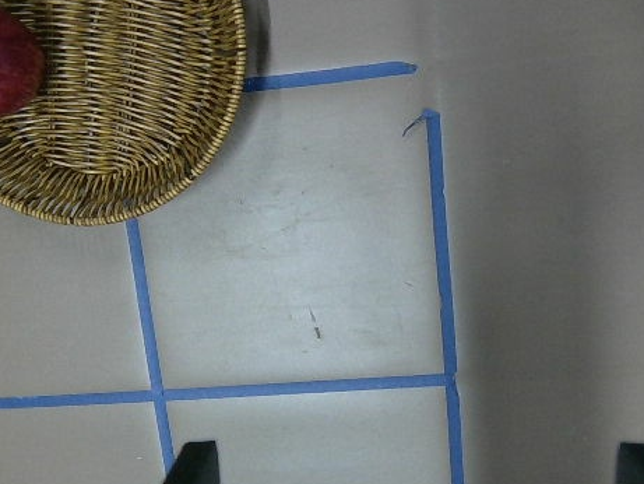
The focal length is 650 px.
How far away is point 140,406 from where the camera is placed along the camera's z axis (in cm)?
52.9

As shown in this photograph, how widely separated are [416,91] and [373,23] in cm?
5.6

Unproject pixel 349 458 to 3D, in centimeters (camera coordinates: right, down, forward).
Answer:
(2.2, 17.1, 51.2)

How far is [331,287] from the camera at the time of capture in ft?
1.61

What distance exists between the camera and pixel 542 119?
0.45 meters

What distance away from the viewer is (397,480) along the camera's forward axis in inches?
20.07

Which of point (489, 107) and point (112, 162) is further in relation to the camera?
point (112, 162)

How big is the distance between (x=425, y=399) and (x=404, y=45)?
263 mm

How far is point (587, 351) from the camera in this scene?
471mm

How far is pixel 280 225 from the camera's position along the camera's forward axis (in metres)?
0.49

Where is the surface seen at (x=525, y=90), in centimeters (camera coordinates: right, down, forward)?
(14.2, -10.6, 44.7)

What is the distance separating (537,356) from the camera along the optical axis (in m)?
0.48

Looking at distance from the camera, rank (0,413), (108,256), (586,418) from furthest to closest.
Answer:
1. (0,413)
2. (108,256)
3. (586,418)

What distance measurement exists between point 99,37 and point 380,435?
1.197ft

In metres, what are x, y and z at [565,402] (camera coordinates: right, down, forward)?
(0.183, 0.121, 0.480)

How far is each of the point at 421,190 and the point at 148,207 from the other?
0.19m

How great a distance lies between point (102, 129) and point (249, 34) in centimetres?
12.9

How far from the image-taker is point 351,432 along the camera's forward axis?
50.8 centimetres

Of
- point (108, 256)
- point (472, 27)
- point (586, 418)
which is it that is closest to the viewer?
point (472, 27)

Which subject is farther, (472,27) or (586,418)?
(586,418)

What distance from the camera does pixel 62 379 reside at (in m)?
0.54

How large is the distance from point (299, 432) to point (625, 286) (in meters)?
0.27
